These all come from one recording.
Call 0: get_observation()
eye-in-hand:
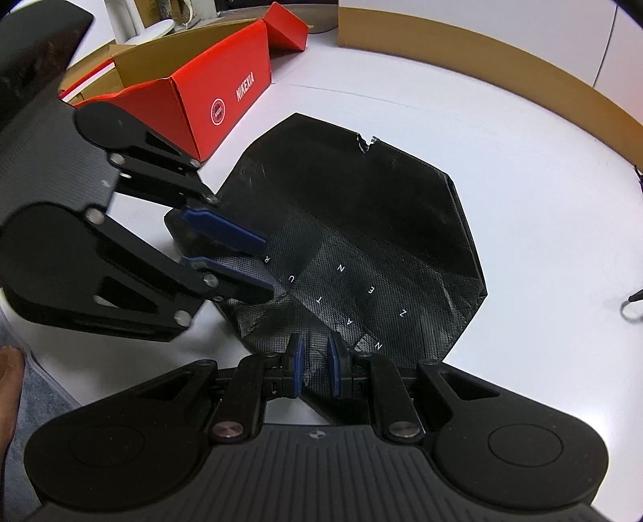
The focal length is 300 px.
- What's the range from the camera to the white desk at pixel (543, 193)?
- 24.8 centimetres
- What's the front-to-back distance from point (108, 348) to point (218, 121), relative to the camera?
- 9.4 centimetres
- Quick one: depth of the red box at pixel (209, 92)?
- 23.9 centimetres
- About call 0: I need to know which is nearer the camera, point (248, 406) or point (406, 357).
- point (248, 406)
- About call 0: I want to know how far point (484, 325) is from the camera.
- 18.1 centimetres
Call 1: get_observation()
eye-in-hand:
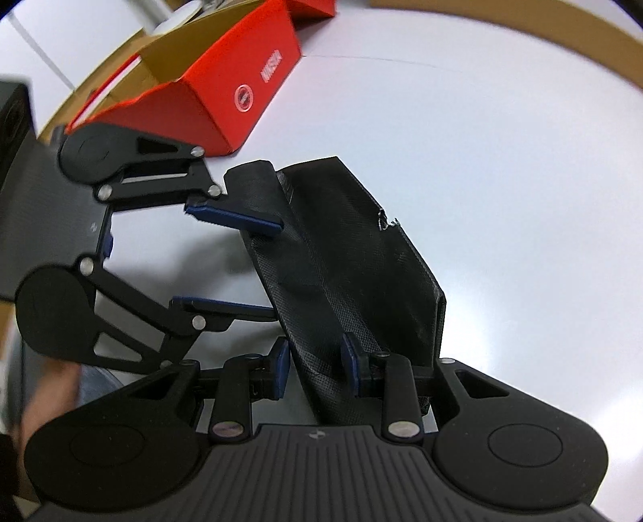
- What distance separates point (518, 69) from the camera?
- 19.7 centimetres
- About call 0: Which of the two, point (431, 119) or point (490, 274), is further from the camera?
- point (431, 119)
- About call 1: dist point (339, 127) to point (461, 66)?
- 15.2 centimetres
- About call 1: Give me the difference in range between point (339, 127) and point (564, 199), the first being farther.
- 7.5 centimetres
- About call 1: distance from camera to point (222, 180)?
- 23.5 centimetres
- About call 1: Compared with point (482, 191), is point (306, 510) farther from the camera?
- no
